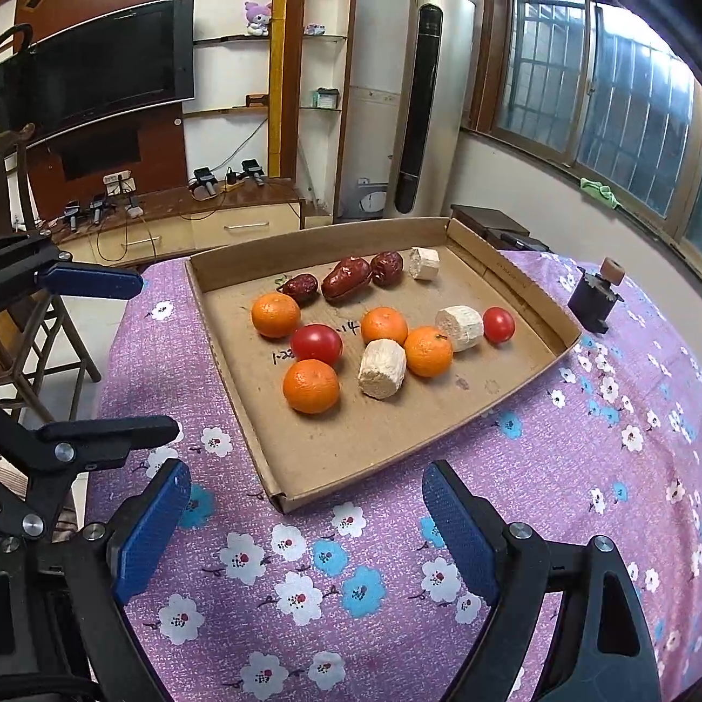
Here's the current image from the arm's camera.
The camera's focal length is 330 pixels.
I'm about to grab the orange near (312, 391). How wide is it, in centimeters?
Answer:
3.3 cm
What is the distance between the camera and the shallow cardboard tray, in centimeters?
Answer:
18.7 cm
